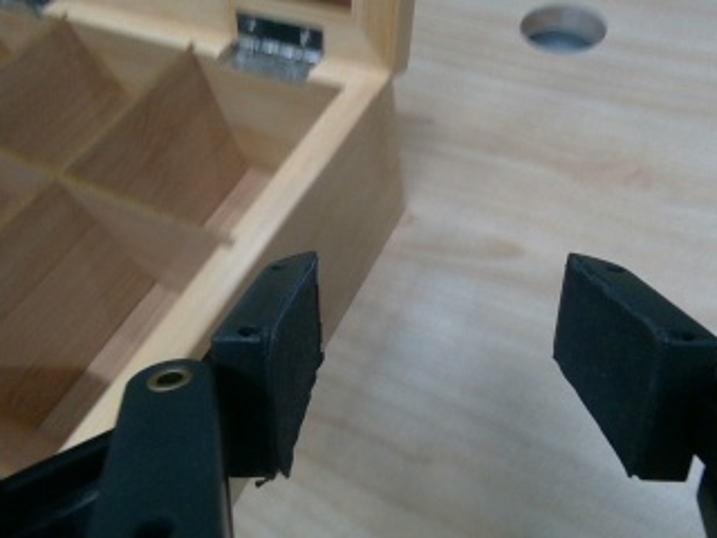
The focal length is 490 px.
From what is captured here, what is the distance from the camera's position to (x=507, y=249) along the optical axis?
0.672 ft

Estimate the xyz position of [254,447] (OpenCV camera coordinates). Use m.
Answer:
(-0.015, 0.027, 0.074)

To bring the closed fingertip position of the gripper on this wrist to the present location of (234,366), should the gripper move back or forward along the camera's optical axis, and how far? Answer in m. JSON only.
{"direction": "back", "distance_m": 0.040}

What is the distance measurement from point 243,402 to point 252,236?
0.068 metres

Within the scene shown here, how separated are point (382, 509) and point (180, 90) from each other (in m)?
0.167

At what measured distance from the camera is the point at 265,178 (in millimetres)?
235

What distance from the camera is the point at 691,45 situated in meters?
0.258

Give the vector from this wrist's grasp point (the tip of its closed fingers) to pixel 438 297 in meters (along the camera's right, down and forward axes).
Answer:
(0.016, 0.005, 0.087)

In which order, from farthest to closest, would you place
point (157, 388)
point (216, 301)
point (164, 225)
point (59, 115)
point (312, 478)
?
1. point (59, 115)
2. point (312, 478)
3. point (164, 225)
4. point (216, 301)
5. point (157, 388)

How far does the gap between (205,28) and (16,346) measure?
0.133 metres

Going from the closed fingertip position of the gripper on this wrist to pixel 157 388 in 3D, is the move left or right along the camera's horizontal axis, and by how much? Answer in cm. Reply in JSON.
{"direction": "left", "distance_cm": 4.3}

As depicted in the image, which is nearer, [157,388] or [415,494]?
[157,388]

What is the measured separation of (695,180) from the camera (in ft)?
0.688

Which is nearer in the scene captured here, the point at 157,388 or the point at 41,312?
the point at 157,388

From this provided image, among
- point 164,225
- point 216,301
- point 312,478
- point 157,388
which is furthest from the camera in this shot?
point 312,478

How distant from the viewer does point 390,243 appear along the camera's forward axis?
0.216 metres

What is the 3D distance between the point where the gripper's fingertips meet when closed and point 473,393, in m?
0.079

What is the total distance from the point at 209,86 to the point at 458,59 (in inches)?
5.88

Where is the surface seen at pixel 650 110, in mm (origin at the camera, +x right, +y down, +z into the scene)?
(148, -80, 236)

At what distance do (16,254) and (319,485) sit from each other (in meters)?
0.122

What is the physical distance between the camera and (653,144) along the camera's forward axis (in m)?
0.225

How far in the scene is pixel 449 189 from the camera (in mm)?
228

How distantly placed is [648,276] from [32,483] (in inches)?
7.99

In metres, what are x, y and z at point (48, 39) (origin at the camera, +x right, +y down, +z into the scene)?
(-0.128, -0.095, 0.209)

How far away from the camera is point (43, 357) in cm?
17.9

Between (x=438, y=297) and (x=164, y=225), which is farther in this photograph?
(x=438, y=297)

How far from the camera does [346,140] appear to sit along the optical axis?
0.496 feet
